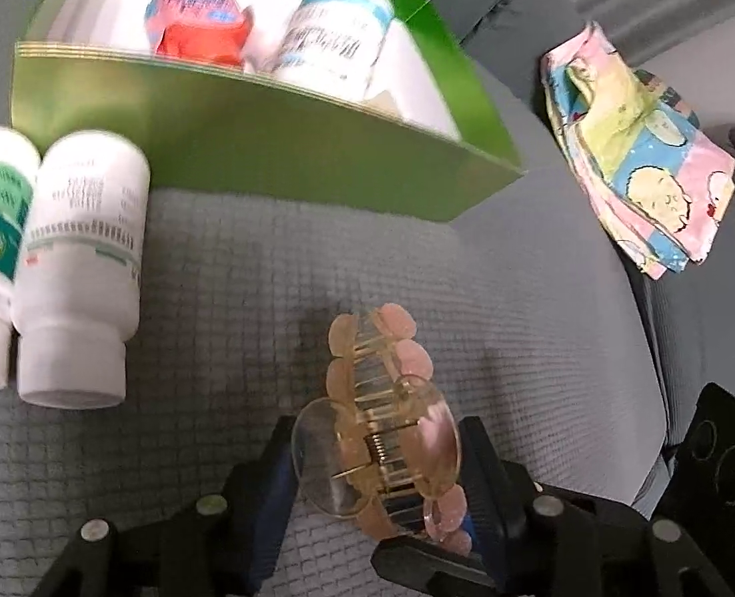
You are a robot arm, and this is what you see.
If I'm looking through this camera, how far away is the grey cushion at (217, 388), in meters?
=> 0.135 m
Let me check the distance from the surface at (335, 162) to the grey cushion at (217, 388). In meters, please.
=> 0.100 m
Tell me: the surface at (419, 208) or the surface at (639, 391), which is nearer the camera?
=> The surface at (419, 208)
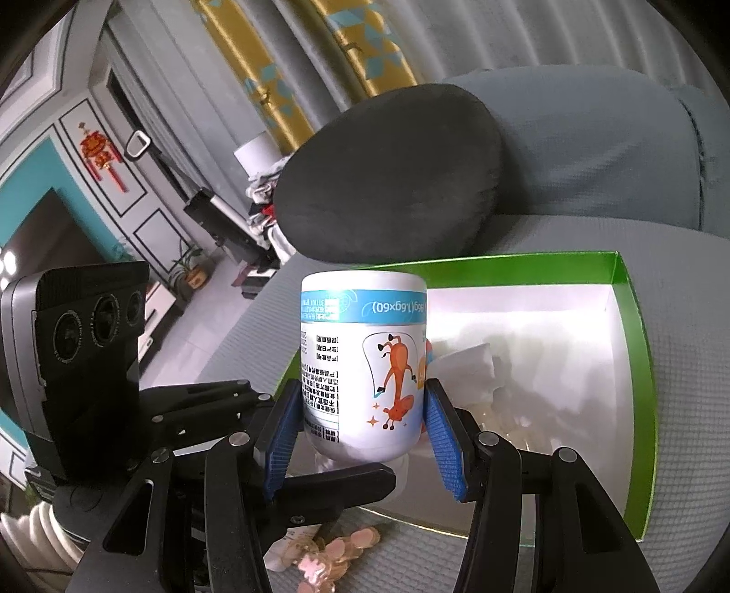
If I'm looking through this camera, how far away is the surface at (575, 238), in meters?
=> 0.240 m
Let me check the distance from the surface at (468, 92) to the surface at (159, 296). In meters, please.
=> 1.931 m
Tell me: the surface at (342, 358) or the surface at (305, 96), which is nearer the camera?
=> The surface at (342, 358)
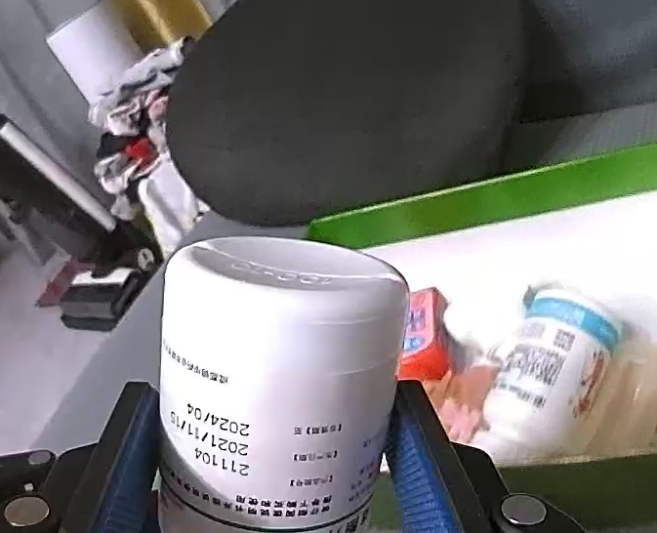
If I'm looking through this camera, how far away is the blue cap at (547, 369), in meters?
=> 0.240 m
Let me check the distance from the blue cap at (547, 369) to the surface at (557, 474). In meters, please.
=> 0.055 m
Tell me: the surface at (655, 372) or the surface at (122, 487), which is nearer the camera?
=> The surface at (122, 487)
